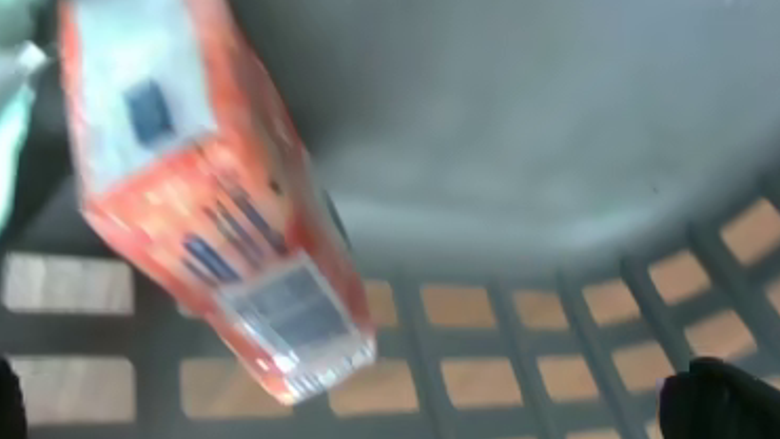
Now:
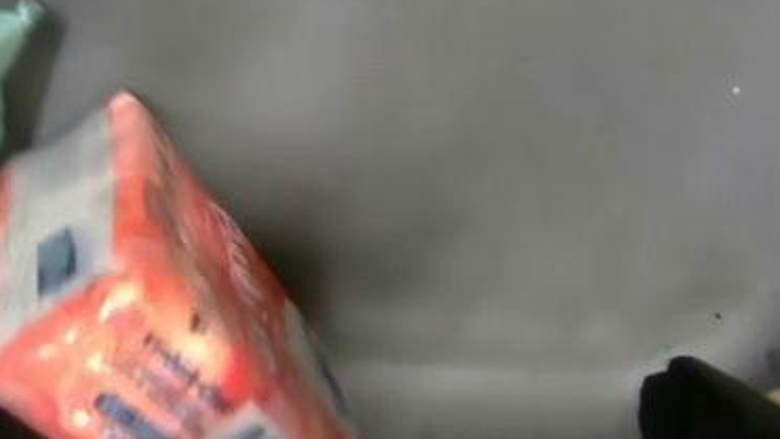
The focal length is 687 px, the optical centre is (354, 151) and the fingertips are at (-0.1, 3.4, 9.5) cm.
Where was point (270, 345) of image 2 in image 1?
[308, 190]
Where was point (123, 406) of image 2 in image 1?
[205, 246]
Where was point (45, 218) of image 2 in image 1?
[124, 67]
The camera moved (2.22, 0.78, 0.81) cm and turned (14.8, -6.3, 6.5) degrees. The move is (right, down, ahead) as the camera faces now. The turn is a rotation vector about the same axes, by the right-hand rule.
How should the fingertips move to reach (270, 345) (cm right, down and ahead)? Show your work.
In image 1: (308, 190)
Lens distortion: small
Corrected for the turn = (308, 190) rotated by (-14.8, 6.3, -6.5) degrees = (399, 375)
Parallax in x = 399 - 270 = 129 px
Pixels from centre = 399 - 354 = 45 px
Depth = (focal length * move right - pixels from centre * move ahead) / parallax = (687 * 2.22 - 45 * 0.81) / 129 = (1525.14 - 36.45) / 129 = 1488.69 / 129 = 11.5 cm
Right of the camera = (x - centre x) * depth / focal length = (270 - 354) * 11.5 / 687 = -1.4 cm
Down from the camera = (y - centre y) * depth / focal length = (345 - 151) * 11.5 / 687 = 3.2 cm
Offset = (right, down, depth) - fingertips = (-1.4, 3.2, 11.5) - (-0.1, 3.4, 9.5) = (-1.3, -0.2, 2.0) cm
Would the fingertips close on that exact spot? no
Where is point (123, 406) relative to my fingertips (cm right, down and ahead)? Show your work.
In image 1: (205, 246)
Lens distortion: small
Corrected for the turn = (205, 246) rotated by (-14.8, 6.3, -6.5) degrees = (297, 448)
Parallax in x = 297 - 123 = 174 px
Pixels from centre = 297 - 354 = -57 px
Depth = (focal length * move right - pixels from centre * move ahead) / parallax = (687 * 2.22 - (-57) * 0.81) / 174 = (1525.14 - (-46.17)) / 174 = 1571.31 / 174 = 9.0 cm
Right of the camera = (x - centre x) * depth / focal length = (123 - 354) * 9.0 / 687 = -3.0 cm
Down from the camera = (y - centre y) * depth / focal length = (406 - 151) * 9.0 / 687 = 3.3 cm
Offset = (right, down, depth) - fingertips = (-3.0, 3.3, 9.0) - (-0.1, 3.4, 9.5) = (-2.9, -0.1, -0.5) cm
Would the fingertips close on that exact spot? maybe
